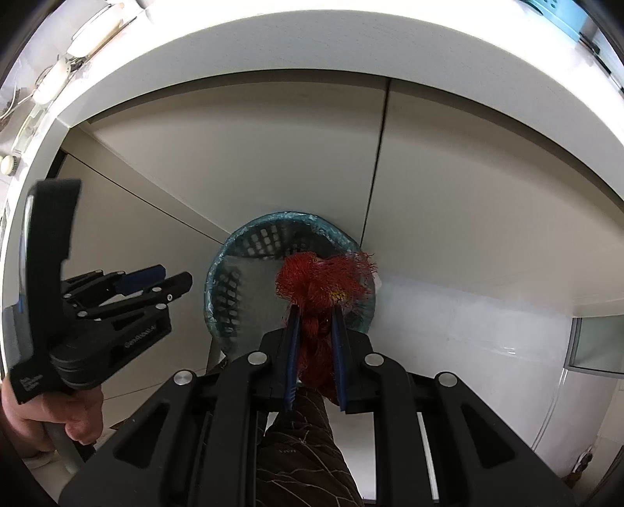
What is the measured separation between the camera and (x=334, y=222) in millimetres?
373

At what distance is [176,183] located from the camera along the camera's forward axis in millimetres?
361

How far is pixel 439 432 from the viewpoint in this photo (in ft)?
0.167

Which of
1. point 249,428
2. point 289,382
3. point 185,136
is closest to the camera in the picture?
point 249,428

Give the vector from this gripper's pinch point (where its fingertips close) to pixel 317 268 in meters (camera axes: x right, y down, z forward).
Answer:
(-0.001, -0.030, -0.011)

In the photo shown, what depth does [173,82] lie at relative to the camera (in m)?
0.105

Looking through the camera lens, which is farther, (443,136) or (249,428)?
(443,136)

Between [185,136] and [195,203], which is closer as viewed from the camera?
[185,136]

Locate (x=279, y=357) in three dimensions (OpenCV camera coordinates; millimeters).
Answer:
(-14, 38, 81)

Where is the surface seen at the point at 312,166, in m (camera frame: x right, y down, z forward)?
(-0.005, -0.086, 0.227)

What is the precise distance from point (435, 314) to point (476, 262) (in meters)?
0.477

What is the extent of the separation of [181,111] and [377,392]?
244 millimetres

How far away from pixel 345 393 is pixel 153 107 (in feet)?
0.862

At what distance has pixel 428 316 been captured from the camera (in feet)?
2.485

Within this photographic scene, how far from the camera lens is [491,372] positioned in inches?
26.59

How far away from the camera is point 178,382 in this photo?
0.062 metres

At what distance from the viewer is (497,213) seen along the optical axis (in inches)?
7.55

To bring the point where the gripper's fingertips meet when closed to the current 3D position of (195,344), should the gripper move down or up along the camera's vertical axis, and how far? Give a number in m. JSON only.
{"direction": "down", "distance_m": 0.248}

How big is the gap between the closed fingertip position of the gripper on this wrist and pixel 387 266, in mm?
479

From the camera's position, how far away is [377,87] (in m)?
0.113

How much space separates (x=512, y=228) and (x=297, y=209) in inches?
11.63

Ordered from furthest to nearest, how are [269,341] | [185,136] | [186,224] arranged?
[186,224], [185,136], [269,341]

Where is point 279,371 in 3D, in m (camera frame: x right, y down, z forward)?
(-0.013, 0.040, 0.075)

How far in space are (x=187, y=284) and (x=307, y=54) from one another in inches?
7.56

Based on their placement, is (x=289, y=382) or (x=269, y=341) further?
(x=269, y=341)

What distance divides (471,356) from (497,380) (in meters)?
0.195

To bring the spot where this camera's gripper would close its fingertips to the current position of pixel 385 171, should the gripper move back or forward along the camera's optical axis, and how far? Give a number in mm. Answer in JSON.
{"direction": "forward", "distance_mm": 71}
